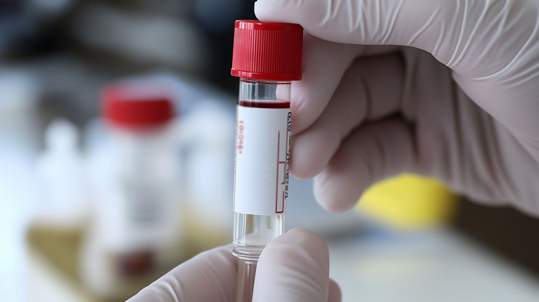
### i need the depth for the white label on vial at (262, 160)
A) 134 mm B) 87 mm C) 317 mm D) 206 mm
D

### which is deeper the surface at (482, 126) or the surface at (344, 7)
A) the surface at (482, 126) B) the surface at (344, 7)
A

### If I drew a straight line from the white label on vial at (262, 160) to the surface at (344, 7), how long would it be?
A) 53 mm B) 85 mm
A

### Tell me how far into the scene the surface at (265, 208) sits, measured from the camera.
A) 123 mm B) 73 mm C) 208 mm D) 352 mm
C

